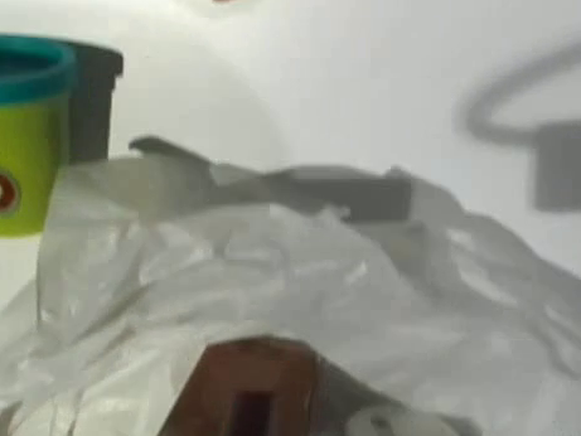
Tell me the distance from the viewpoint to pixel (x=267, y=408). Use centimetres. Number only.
14.6
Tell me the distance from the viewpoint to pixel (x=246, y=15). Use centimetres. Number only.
31.7
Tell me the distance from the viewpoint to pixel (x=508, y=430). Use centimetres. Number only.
33.7
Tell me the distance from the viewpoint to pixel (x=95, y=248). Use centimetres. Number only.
28.5
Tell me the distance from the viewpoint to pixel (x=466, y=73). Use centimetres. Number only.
31.1
